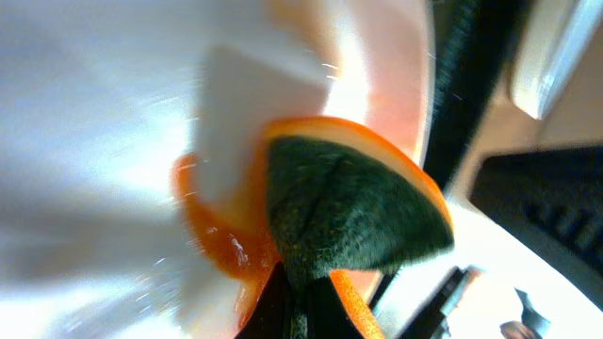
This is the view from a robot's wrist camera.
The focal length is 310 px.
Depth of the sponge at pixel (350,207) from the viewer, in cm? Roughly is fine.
8 centimeters.

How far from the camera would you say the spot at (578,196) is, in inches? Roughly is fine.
3 inches.

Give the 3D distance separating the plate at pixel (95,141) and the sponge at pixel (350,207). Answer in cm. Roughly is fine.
6 centimeters.

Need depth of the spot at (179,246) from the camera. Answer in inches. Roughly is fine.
3 inches.

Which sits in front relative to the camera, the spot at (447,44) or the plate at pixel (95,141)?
The plate at pixel (95,141).

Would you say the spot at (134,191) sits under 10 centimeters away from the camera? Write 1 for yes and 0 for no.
1

